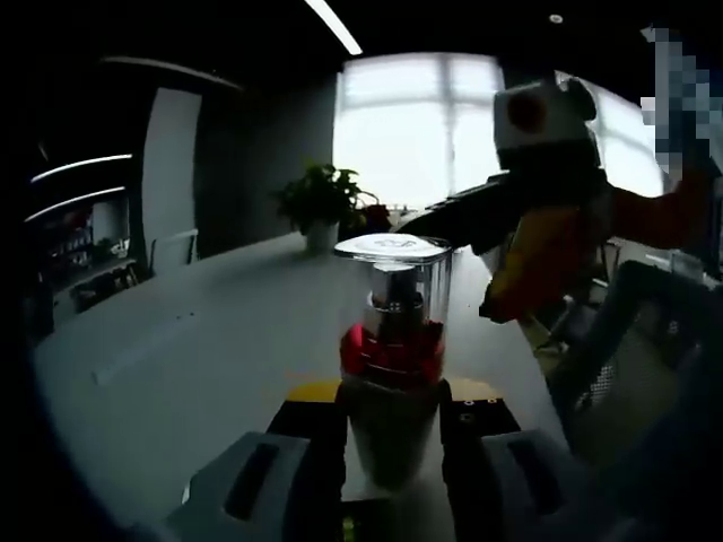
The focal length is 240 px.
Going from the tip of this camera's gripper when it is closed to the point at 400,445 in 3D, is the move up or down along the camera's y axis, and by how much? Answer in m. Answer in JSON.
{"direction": "down", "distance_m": 0.026}

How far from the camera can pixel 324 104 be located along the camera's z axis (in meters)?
1.88

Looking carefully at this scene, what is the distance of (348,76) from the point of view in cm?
183.1

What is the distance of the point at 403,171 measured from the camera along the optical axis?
6.745 feet

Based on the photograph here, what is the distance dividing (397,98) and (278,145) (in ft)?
4.26

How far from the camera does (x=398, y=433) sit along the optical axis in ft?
0.29

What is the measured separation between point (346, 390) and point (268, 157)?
2703 millimetres

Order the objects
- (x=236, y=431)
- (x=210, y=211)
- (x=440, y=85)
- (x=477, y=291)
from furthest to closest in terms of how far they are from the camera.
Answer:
(x=210, y=211)
(x=440, y=85)
(x=477, y=291)
(x=236, y=431)

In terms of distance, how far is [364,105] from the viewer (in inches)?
75.44

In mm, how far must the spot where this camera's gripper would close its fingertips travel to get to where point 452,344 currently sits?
207

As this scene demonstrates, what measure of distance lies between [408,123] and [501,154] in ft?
7.33

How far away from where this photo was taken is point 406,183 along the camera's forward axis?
2087 mm

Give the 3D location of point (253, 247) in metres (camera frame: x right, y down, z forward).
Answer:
(-0.651, -0.152, 1.051)

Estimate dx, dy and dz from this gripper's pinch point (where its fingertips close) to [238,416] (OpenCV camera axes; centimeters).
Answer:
(-14.1, 8.4, 4.9)

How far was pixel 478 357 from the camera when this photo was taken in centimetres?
27.2

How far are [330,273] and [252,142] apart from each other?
8.123ft

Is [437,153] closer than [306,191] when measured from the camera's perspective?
No

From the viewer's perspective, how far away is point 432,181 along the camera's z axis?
6.676 feet

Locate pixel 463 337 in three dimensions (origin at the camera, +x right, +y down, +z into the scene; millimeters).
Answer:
(112, 84, 322)

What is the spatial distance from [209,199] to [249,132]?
3.191ft

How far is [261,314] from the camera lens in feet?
1.27

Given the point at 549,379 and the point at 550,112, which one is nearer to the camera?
the point at 550,112

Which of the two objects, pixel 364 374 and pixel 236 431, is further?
pixel 236 431

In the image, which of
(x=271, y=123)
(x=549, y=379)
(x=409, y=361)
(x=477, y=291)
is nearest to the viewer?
(x=409, y=361)

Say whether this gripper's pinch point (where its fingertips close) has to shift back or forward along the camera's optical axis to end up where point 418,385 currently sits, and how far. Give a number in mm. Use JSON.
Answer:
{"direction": "back", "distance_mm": 40}

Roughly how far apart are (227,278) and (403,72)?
244.3 centimetres

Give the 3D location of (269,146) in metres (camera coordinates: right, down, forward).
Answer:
(-1.239, -1.415, 2.057)
